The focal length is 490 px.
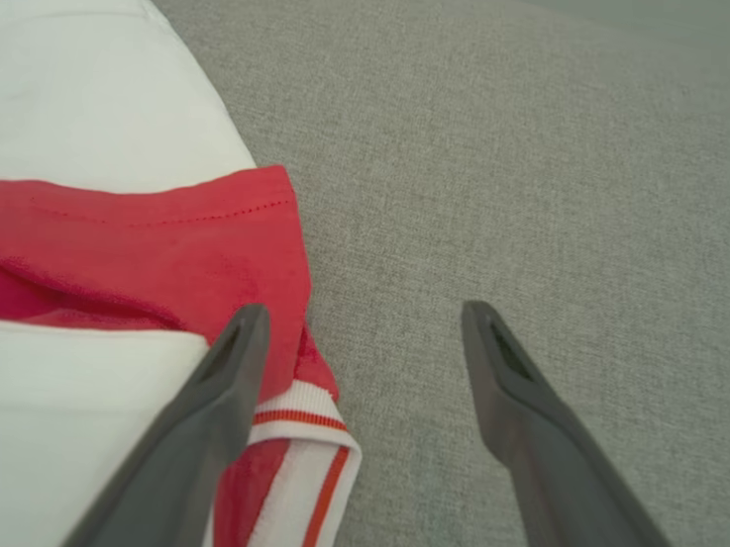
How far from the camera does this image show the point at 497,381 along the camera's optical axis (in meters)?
0.087

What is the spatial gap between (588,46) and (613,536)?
295mm

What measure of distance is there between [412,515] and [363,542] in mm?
16

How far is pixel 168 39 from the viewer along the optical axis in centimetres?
19.6

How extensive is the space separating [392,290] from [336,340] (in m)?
0.028

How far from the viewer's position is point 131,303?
0.120m

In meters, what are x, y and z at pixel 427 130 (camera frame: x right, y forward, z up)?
(0.028, 0.215, 0.063)

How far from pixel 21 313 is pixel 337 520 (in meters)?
0.098

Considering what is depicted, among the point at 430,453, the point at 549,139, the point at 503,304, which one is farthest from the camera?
the point at 549,139

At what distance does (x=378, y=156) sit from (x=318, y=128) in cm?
2.8

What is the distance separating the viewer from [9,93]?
161mm

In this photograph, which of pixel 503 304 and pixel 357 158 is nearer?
pixel 503 304

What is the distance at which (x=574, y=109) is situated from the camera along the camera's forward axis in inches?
9.66

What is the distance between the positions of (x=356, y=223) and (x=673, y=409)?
12.8 cm

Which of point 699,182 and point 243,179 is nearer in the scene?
point 243,179

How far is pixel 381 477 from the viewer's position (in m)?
0.141

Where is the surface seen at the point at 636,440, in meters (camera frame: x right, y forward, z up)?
(0.089, 0.161, -0.055)

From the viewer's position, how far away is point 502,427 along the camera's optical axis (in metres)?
0.085

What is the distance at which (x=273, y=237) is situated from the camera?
14.4cm

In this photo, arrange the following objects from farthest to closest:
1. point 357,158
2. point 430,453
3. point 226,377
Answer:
point 357,158 → point 430,453 → point 226,377

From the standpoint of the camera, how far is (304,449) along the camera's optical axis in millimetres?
134

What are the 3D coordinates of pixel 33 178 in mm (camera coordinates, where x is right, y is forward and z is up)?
(-105, 150, 30)
